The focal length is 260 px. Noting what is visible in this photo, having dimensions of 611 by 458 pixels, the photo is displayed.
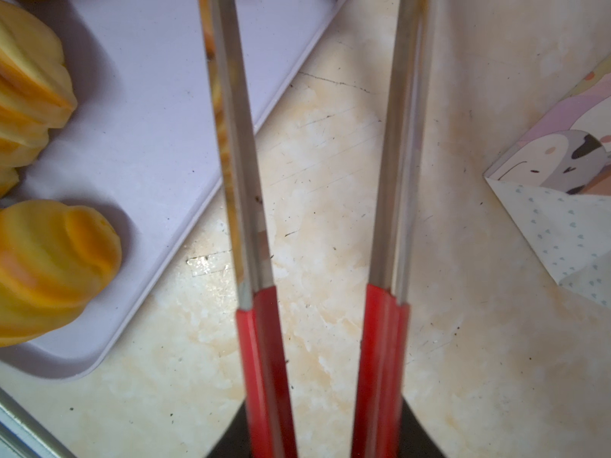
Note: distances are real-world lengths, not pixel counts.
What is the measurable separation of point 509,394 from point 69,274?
1.072 feet

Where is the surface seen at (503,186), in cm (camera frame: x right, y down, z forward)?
(13.3, -2.7, 16.3)

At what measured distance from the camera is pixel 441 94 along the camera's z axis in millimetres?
161

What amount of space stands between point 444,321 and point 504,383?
84 millimetres

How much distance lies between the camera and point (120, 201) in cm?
16.5

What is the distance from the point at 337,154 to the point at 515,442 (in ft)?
0.951

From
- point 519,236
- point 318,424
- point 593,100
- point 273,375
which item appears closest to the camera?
point 273,375

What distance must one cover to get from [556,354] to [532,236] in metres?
0.112

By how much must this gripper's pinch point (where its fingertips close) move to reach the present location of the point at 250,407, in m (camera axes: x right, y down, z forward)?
(-0.017, -0.013, -0.040)

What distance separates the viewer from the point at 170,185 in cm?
16.4

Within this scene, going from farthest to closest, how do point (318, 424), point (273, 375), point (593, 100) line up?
point (318, 424), point (593, 100), point (273, 375)

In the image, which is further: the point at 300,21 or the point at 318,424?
the point at 318,424

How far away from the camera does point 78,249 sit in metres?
0.145

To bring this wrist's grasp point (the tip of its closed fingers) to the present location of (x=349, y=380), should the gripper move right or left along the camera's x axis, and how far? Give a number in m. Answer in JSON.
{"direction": "right", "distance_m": 0.031}

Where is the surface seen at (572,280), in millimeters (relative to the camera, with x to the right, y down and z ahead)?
(197, 36, 177)

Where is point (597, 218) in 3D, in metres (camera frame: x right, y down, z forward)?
(0.151, -0.005, 0.122)

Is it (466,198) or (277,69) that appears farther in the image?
(466,198)

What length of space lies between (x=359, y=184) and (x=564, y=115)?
13.7 centimetres

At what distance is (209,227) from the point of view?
17.3 cm

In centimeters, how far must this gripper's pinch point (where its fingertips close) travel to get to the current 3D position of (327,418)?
14.7

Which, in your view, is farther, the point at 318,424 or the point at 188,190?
the point at 318,424

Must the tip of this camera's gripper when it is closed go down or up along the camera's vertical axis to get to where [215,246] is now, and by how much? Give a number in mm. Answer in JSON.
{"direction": "up", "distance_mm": 38}

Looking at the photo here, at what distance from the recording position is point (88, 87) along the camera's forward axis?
15.0 cm

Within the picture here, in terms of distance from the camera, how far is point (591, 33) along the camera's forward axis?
0.156m

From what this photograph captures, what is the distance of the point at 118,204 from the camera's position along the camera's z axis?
0.165 metres

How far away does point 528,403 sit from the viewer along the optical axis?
21.6cm
